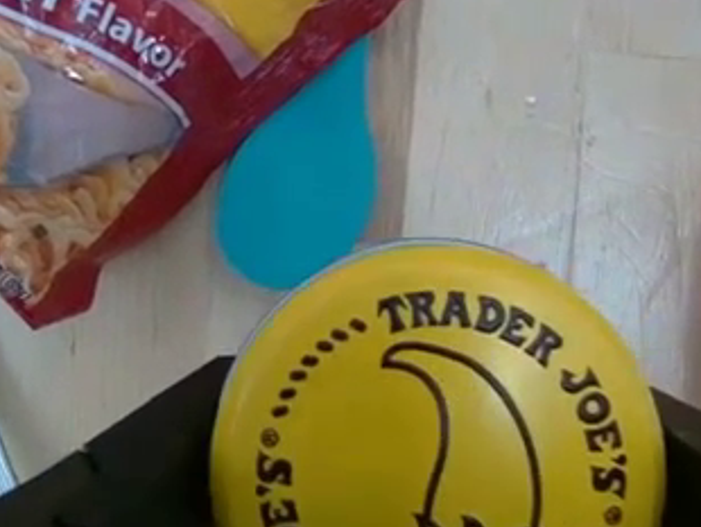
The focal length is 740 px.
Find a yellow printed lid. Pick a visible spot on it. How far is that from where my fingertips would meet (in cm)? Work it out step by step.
Where the fingertips would meet: at (418, 392), depth ≈ 10.9 cm
Yellow printed lid: at (439, 444), depth ≈ 7.4 cm
Ahead = object depth − fingertip depth = 7.4 − 10.9 = -3.5 cm
Right of the fingertips ≈ -0.1 cm
Down from the fingertips ≈ -0.1 cm
Total distance = √(ahead² + right² + down²) = √((-3.5)² + (-0.1)² + (-0.1)²) = 3.5 cm
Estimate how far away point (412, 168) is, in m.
0.19
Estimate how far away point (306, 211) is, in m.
0.18
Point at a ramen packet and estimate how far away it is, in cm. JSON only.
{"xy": [87, 5], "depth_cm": 14.3}
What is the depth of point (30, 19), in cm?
14.1
